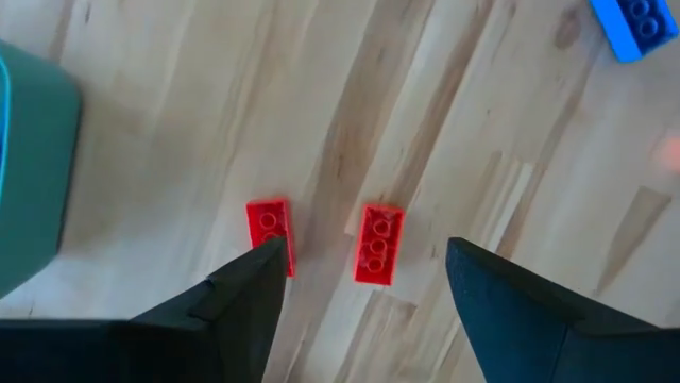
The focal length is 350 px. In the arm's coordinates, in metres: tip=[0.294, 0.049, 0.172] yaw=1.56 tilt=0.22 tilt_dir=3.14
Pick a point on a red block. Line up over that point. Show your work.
Red block: pixel (384, 217)
Going straight down, the gripper lands at: (355, 189)
Gap right in the image ≈ 0.022 m
Gap up in the image ≈ -0.022 m
Image right, in the arm's axes = (cos(yaw), sin(yaw)) = (cos(1.56), sin(1.56)) = (0.011, 1.000)
Image up, in the arm's axes = (-sin(yaw), cos(yaw)) = (-1.000, 0.011)
Move = gap right × image right + gap up × image up = 0.022 × (0.011, 1.000) + (-0.022) × (-1.000, 0.011) = (0.022, 0.022) m
Target = tip + move = (0.294, 0.049) + (0.022, 0.022) = (0.316, 0.071) m
Length of the move = √(0.022² + 0.022²) = 0.031 m
Lined up to begin with (within 0.02 m)? 0.031 ≥ 0.02, so no
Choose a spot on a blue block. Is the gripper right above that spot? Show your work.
Blue block: pixel (639, 22)
Going straight down, the gripper lands at: (355, 189)
Gap right in the image ≈ 0.214 m
Gap up in the image ≈ 0.128 m
Image right, in the arm's axes = (cos(yaw), sin(yaw)) = (cos(1.56), sin(1.56)) = (0.011, 1.000)
Image up, in the arm's axes = (-sin(yaw), cos(yaw)) = (-1.000, 0.011)
Move = gap right × image right + gap up × image up = 0.214 × (0.011, 1.000) + 0.128 × (-1.000, 0.011) = (-0.126, 0.215) m
Target = tip + move = (0.294, 0.049) + (-0.126, 0.215) = (0.168, 0.264) m
Length of the move = √((-0.126)² + 0.215²) = 0.249 m
Lined up (within 0.02 m)? 0.249 ≥ 0.02, so no
